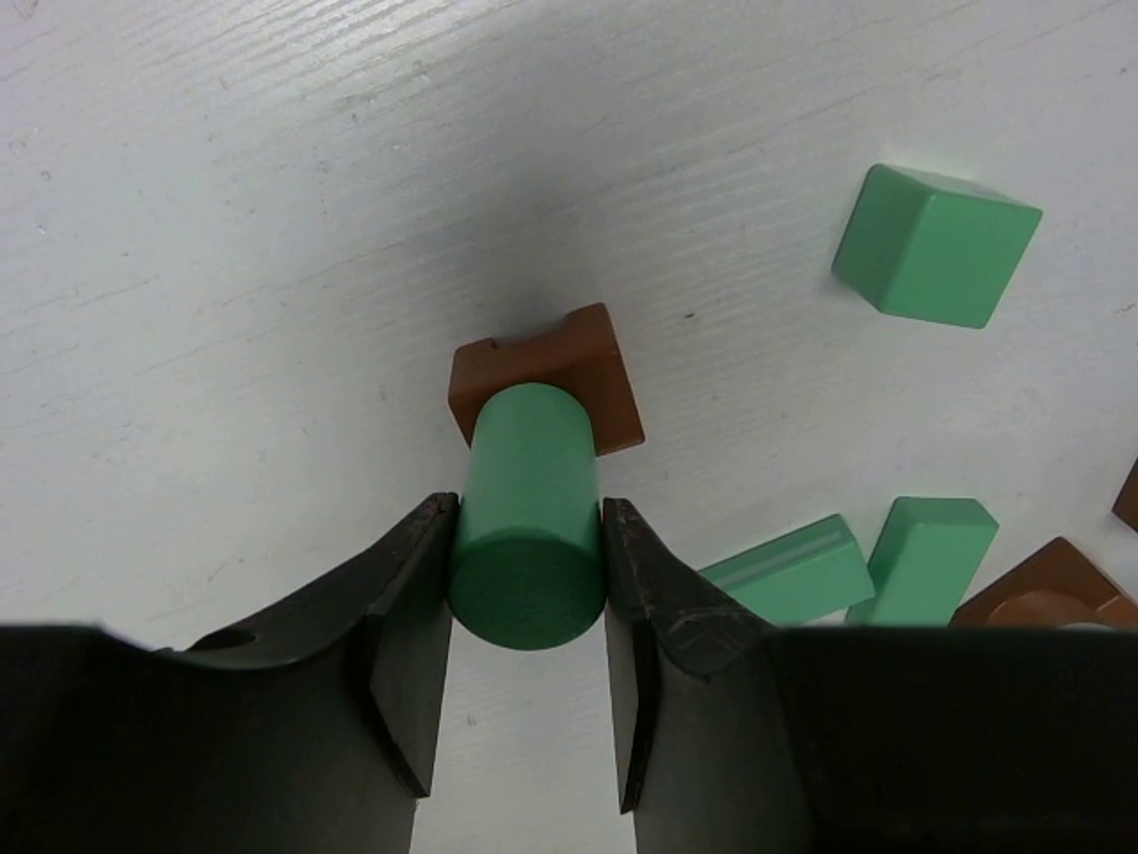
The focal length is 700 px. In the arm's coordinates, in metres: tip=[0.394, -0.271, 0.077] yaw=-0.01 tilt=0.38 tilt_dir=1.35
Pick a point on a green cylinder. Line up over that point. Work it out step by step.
Green cylinder: pixel (527, 568)
Spot straight below the gripper: (530, 512)
Error right in the picture ≈ -0.002 m
Error up in the picture ≈ 0.006 m (as if seen from straight overhead; perspective puts the point's pixel below the landing spot)
Picture right, in the arm's axes = (cos(yaw), sin(yaw)) = (cos(-0.01), sin(-0.01)) = (1.000, -0.010)
Picture up, in the arm's axes = (-sin(yaw), cos(yaw)) = (0.010, 1.000)
Move = error right × picture right + error up × picture up = -0.002 × (1.000, -0.010) + 0.006 × (0.010, 1.000) = (-0.002, 0.006) m
Target = tip + move = (0.394, -0.271) + (-0.002, 0.006) = (0.392, -0.265) m
Distance to move = √((-0.002)² + 0.006²) = 0.006 m
Lined up already (within 0.02 m)? 0.006 < 0.02, so yes
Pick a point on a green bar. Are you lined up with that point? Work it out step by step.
Green bar: pixel (934, 541)
Spot straight below the gripper: (530, 512)
Error right in the picture ≈ 0.133 m
Error up in the picture ≈ -0.055 m
Picture right, in the arm's axes = (cos(yaw), sin(yaw)) = (cos(-0.01), sin(-0.01)) = (1.000, -0.010)
Picture up, in the arm's axes = (-sin(yaw), cos(yaw)) = (0.010, 1.000)
Move = error right × picture right + error up × picture up = 0.133 × (1.000, -0.010) + (-0.055) × (0.010, 1.000) = (0.132, -0.056) m
Target = tip + move = (0.394, -0.271) + (0.132, -0.056) = (0.526, -0.327) m
Distance to move = √(0.132² + (-0.056)²) = 0.143 m
Lined up (within 0.02 m)? 0.143 ≥ 0.02, so no
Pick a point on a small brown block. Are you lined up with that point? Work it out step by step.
Small brown block: pixel (575, 356)
Spot straight below the gripper: (530, 512)
Error right in the picture ≈ 0.013 m
Error up in the picture ≈ 0.020 m
Picture right, in the arm's axes = (cos(yaw), sin(yaw)) = (cos(-0.01), sin(-0.01)) = (1.000, -0.010)
Picture up, in the arm's axes = (-sin(yaw), cos(yaw)) = (0.010, 1.000)
Move = error right × picture right + error up × picture up = 0.013 × (1.000, -0.010) + 0.020 × (0.010, 1.000) = (0.013, 0.020) m
Target = tip + move = (0.394, -0.271) + (0.013, 0.020) = (0.407, -0.251) m
Distance to move = √(0.013² + 0.020²) = 0.024 m
Lined up (within 0.02 m)? 0.024 ≥ 0.02, so no
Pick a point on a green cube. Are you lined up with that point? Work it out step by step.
Green cube: pixel (934, 244)
Spot straight below the gripper: (530, 512)
Error right in the picture ≈ 0.095 m
Error up in the picture ≈ 0.047 m
Picture right, in the arm's axes = (cos(yaw), sin(yaw)) = (cos(-0.01), sin(-0.01)) = (1.000, -0.010)
Picture up, in the arm's axes = (-sin(yaw), cos(yaw)) = (0.010, 1.000)
Move = error right × picture right + error up × picture up = 0.095 × (1.000, -0.010) + 0.047 × (0.010, 1.000) = (0.095, 0.046) m
Target = tip + move = (0.394, -0.271) + (0.095, 0.046) = (0.489, -0.225) m
Distance to move = √(0.095² + 0.046²) = 0.106 m
Lined up (within 0.02 m)? 0.106 ≥ 0.02, so no
